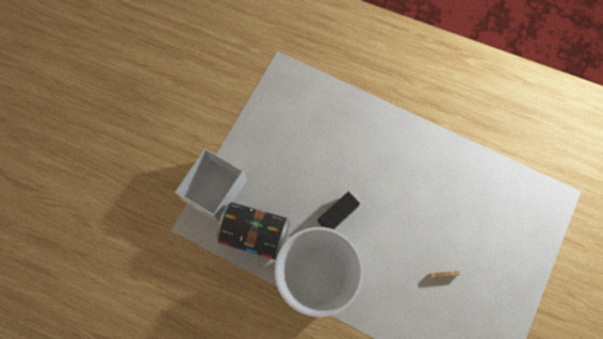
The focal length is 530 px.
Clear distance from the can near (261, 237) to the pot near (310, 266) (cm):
1.0 centimetres
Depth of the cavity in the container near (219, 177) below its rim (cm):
5.8 centimetres
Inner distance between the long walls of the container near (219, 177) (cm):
7.6 centimetres
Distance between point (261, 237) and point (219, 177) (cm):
16.5 centimetres
